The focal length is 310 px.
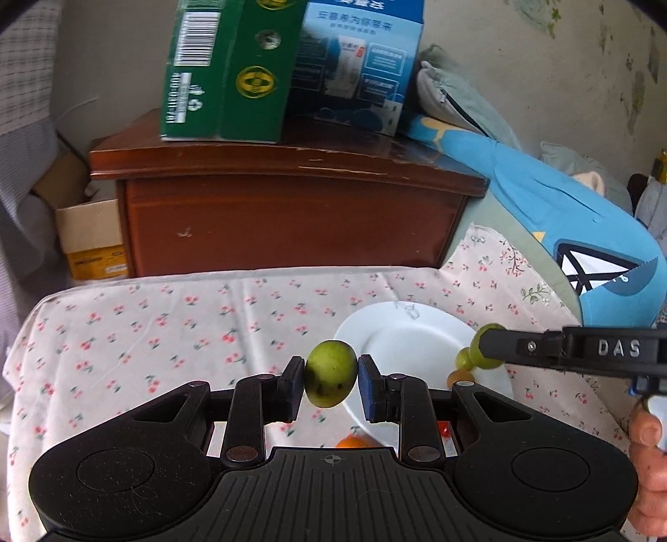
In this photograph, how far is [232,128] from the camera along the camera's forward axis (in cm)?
24.1

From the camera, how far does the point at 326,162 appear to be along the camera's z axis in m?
0.29

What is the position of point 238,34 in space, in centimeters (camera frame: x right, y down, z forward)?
(-7.9, -21.3, 18.7)

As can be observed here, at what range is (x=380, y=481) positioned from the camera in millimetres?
52

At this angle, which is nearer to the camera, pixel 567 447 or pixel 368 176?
pixel 567 447

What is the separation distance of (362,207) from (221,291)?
7.53 inches

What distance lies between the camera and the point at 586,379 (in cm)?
26.7

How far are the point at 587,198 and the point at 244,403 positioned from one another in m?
0.40

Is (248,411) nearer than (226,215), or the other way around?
(248,411)

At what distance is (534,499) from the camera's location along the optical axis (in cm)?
4.0

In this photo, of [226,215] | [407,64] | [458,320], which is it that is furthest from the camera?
[407,64]

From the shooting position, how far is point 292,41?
205 mm

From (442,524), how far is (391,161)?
33.5 cm

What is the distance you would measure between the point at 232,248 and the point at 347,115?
0.33m

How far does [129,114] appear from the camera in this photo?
48.0cm

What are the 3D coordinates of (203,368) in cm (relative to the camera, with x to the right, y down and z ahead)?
(-11.7, 7.2, 25.7)

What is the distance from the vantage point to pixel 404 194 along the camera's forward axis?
1.217ft

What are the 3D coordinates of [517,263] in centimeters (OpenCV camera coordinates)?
(24.5, -3.3, 36.0)

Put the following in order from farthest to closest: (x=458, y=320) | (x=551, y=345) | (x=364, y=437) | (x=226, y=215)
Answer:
(x=458, y=320) → (x=226, y=215) → (x=364, y=437) → (x=551, y=345)

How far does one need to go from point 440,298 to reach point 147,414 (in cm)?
40.7

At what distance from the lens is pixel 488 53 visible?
0.63 m

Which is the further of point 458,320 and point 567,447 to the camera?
point 458,320

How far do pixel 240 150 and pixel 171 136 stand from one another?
68 mm
